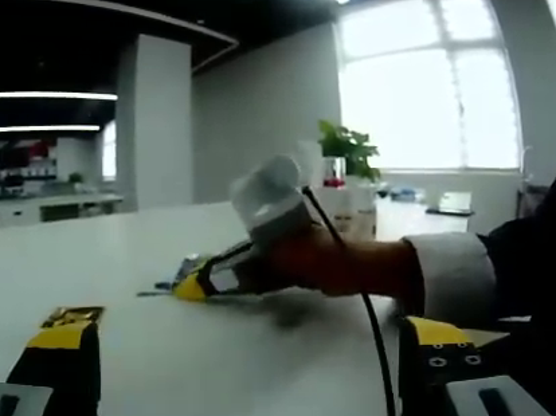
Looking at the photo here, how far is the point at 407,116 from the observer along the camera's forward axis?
234.6 cm

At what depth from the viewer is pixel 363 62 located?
2512mm

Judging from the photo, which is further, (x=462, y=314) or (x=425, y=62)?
(x=425, y=62)

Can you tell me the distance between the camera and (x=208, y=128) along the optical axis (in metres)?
3.865

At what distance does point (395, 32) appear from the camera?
7.347 ft

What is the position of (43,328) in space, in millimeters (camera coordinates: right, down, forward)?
(-230, 127, 196)

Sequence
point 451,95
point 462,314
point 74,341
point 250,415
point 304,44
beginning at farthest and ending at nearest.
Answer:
1. point 304,44
2. point 451,95
3. point 462,314
4. point 250,415
5. point 74,341

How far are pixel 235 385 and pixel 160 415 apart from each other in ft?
0.191

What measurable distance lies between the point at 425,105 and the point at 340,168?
7.569 feet

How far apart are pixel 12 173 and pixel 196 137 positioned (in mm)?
3343

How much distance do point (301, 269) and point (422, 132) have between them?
250.8 cm

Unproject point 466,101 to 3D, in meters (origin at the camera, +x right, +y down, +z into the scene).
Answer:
(1.682, -0.890, 1.969)

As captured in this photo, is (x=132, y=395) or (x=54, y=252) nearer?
(x=132, y=395)

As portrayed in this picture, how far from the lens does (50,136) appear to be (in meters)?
3.913

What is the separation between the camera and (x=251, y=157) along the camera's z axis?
344.2 cm

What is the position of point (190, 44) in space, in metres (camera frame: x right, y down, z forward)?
(-1.084, -2.099, 3.107)

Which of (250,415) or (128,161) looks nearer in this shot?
(250,415)

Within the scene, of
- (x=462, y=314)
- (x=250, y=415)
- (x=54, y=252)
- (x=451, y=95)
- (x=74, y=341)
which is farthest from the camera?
(x=451, y=95)

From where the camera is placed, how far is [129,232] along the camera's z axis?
688mm

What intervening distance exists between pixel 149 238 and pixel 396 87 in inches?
100.35

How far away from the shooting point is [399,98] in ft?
7.749

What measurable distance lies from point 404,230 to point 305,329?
1.666 feet

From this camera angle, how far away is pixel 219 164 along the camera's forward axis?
3.784m
